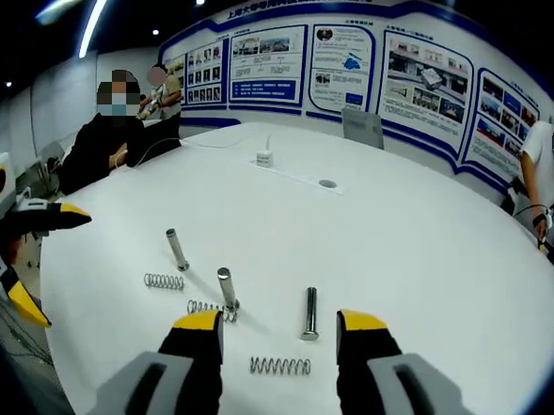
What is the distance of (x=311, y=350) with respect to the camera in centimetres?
14.6

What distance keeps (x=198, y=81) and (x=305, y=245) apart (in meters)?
3.59

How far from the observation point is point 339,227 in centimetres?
30.9

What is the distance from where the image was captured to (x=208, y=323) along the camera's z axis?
0.08 m

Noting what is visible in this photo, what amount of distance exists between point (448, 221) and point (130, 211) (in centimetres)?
71.1

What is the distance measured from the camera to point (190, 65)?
261.9 centimetres

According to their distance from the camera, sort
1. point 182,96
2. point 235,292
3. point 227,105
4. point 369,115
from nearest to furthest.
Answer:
point 235,292 < point 369,115 < point 227,105 < point 182,96

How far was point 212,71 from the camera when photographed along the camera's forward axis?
2473 millimetres

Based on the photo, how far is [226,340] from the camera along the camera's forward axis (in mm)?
151

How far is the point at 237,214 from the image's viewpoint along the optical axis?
12.77 inches

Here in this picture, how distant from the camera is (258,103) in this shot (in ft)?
7.87

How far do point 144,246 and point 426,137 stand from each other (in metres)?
2.21

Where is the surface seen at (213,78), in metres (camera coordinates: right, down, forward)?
(-1.015, -2.061, 2.541)

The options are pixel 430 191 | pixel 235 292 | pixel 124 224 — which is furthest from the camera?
pixel 430 191

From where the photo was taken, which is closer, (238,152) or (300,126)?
(238,152)

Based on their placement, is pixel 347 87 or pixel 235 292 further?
pixel 347 87

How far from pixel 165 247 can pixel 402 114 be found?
83.55 inches

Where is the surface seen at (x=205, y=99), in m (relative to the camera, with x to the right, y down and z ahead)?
(-1.210, -1.850, 2.844)

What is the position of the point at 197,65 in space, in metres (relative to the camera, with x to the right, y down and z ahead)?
(-1.355, -2.460, 2.549)

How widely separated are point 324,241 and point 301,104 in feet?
7.29

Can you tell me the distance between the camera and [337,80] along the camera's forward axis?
171.6 centimetres

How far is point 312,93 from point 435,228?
2.10 m

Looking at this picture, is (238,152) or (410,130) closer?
(238,152)
